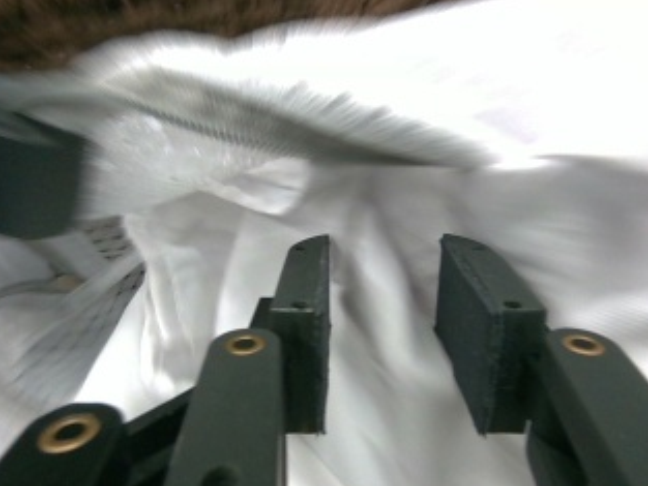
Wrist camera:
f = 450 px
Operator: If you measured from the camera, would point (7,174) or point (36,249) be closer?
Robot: Looks like point (7,174).
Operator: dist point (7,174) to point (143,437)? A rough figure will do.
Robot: About 51 millimeters, straight-line.
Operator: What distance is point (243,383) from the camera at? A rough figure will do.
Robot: That's 62 millimeters.
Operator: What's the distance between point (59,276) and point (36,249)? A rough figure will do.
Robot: I'd say 18 millimeters.
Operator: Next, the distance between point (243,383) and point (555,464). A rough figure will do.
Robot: Somewhere around 48 millimeters.
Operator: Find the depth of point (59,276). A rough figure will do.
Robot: It's roughly 212 millimeters from the lens.
